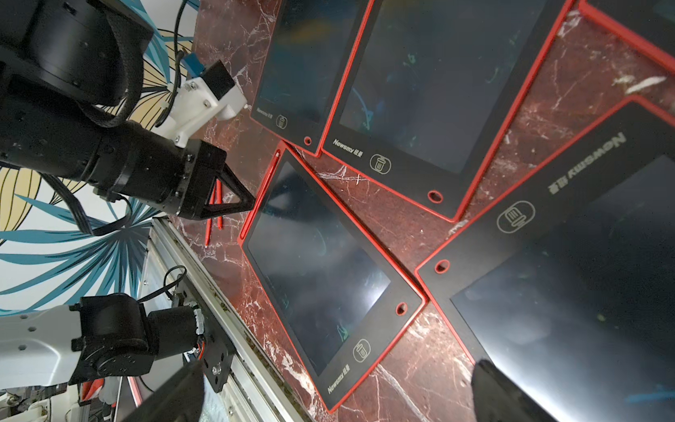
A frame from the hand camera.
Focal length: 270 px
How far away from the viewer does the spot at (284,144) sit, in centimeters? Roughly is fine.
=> 31 centimeters
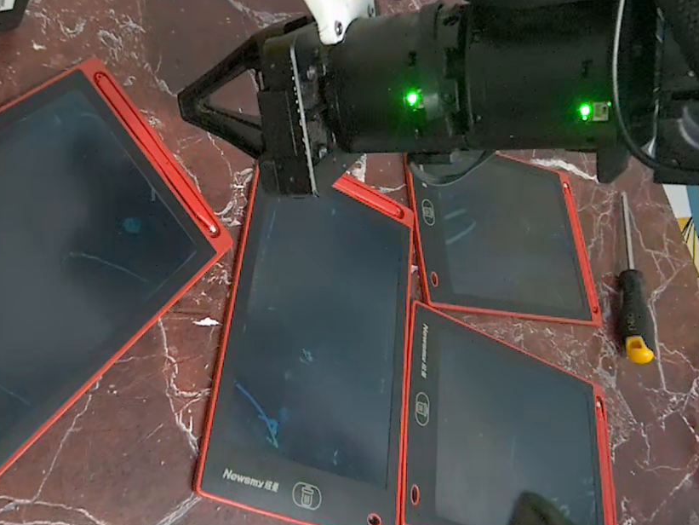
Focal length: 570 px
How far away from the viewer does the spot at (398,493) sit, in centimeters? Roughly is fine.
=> 40 centimeters
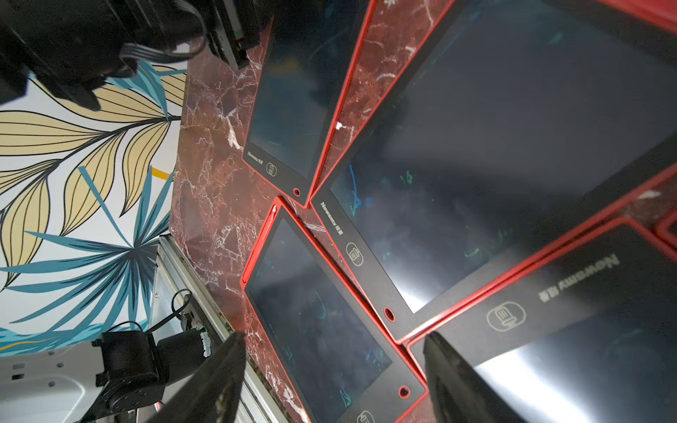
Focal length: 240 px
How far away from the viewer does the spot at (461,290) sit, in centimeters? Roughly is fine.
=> 16 centimeters
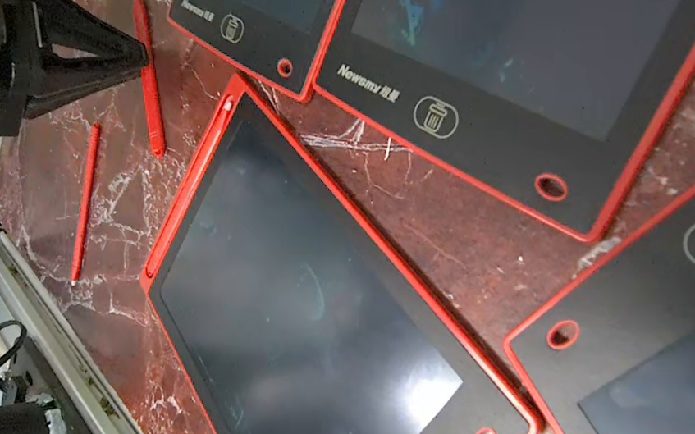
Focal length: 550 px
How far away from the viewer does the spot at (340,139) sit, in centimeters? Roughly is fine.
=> 25 centimeters
